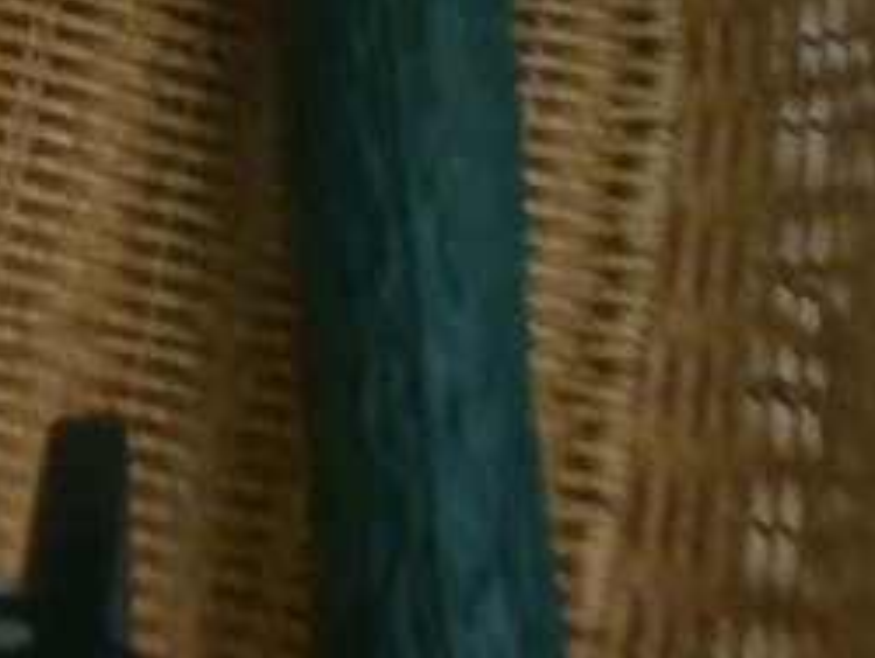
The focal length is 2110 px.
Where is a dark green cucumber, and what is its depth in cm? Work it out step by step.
Pixel: (432, 547)
Endpoints: (291, 138), (518, 121)
Size in pixels = √((518 - 291)² + (138 - 121)²) = 228 px
Real size ≈ 3.5 cm
Distance = focal length · real size / size in pixels = 2110 · 3.5 / 228 = 32.4 cm
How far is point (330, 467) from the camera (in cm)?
31.4
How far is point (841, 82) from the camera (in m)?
0.33
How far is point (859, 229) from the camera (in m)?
0.32
